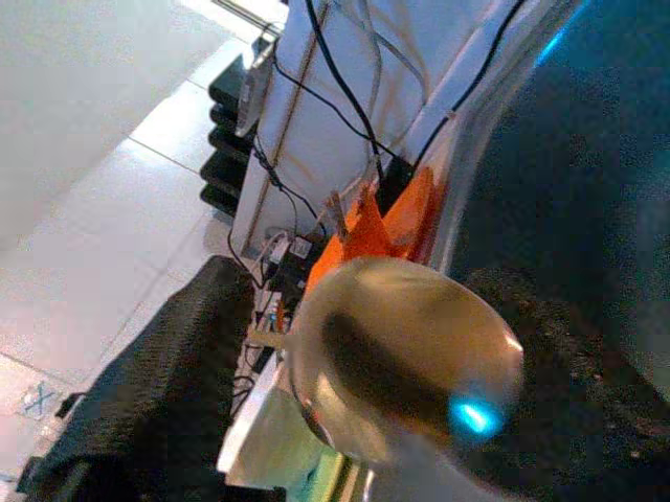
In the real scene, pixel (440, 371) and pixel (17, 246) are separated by 41.6 inches, point to point.
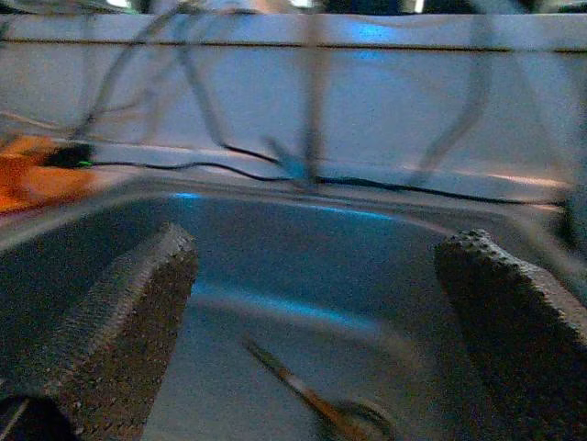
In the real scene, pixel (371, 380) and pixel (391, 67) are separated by 15.9 inches, point to point.
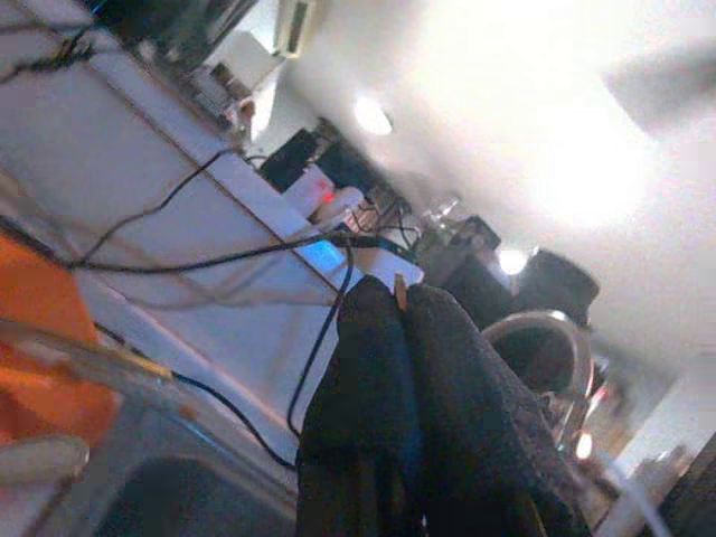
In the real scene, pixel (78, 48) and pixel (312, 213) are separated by 11.0 inches, point to point.
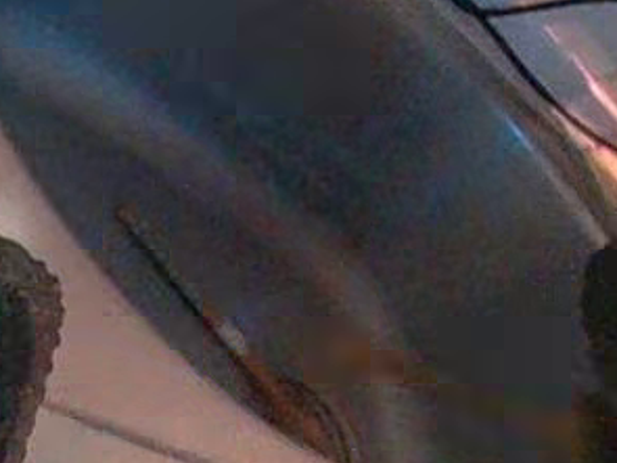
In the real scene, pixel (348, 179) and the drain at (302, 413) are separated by 6.6 inches, point to point.
